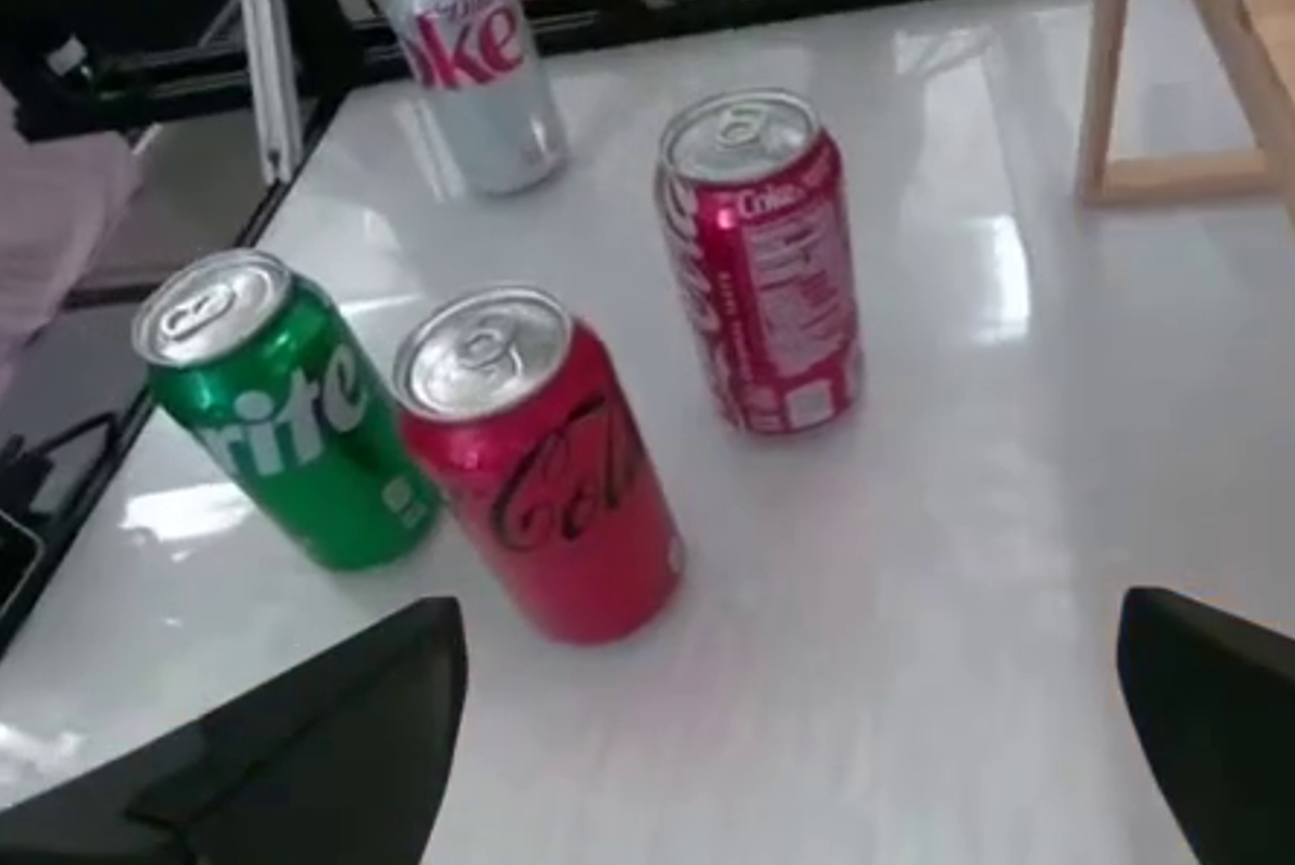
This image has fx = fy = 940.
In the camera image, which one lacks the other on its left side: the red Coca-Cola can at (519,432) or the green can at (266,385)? the green can
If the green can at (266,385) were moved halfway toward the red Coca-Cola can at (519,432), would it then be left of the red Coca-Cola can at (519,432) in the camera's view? yes
